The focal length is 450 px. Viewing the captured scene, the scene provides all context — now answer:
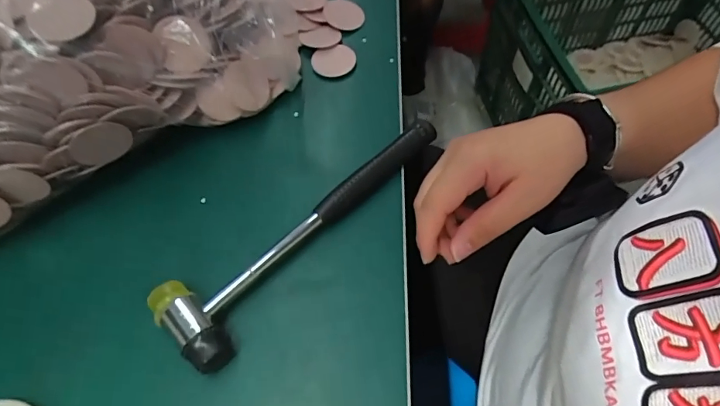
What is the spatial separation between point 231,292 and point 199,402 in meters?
0.077

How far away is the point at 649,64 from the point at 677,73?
97.9cm

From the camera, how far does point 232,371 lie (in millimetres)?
318

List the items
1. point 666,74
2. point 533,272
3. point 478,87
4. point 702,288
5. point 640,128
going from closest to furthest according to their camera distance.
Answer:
point 702,288 < point 640,128 < point 666,74 < point 533,272 < point 478,87

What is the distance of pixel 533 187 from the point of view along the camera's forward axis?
0.300m

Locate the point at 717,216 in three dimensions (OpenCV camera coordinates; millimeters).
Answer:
(179, 7, 225)

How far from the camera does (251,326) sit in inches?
12.94

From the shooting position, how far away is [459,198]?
0.994 ft

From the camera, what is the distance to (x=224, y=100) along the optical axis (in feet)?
1.279

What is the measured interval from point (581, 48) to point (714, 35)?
1.097 feet

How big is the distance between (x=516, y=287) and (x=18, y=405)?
0.409 m

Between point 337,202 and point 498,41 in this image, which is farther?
point 498,41

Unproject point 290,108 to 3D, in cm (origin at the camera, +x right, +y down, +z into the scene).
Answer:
(-6.6, -9.0, 42.6)

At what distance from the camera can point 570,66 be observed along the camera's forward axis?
1.340 meters

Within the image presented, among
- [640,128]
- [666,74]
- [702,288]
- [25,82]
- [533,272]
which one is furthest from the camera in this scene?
[533,272]

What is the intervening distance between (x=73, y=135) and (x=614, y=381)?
1.267 feet

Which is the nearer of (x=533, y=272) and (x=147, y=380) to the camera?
(x=147, y=380)

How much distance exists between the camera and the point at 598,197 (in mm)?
345

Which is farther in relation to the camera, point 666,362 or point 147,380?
point 147,380

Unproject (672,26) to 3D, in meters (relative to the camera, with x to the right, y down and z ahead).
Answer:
(0.888, -0.501, 1.276)

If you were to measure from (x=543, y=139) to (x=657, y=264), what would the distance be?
0.105 metres

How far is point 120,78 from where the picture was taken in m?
0.338

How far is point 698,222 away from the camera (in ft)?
0.758
